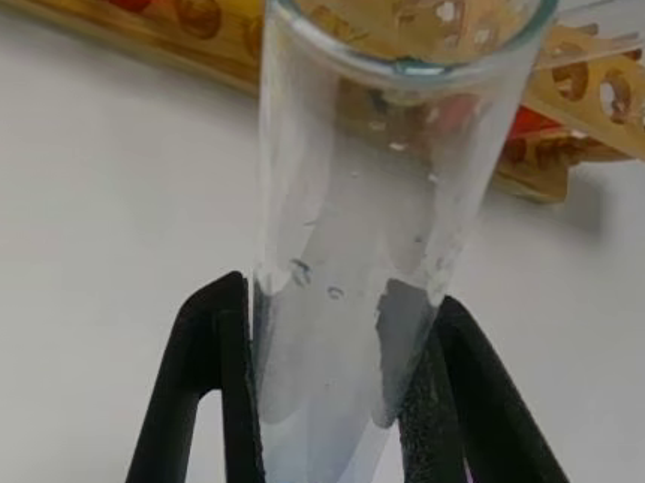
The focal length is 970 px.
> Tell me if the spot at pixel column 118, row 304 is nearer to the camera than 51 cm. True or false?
true
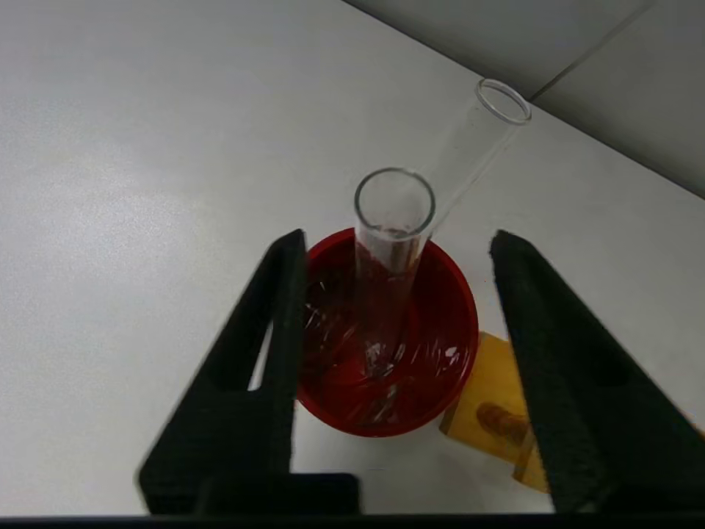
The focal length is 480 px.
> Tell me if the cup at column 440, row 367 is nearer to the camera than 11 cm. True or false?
false
